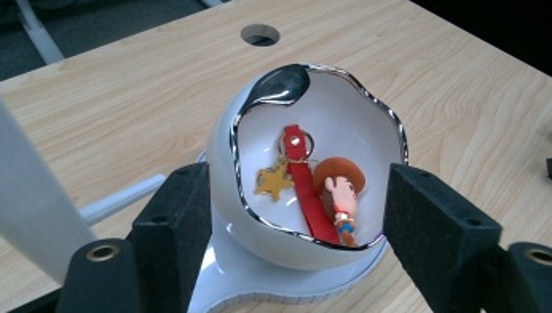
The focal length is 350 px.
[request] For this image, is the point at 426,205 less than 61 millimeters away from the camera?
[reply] No.
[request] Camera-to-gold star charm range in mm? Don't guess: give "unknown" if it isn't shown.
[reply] Approx. 271 millimeters.
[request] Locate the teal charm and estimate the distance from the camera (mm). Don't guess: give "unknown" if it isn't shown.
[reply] unknown
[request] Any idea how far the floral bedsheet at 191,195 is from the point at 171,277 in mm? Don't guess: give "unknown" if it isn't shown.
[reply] unknown
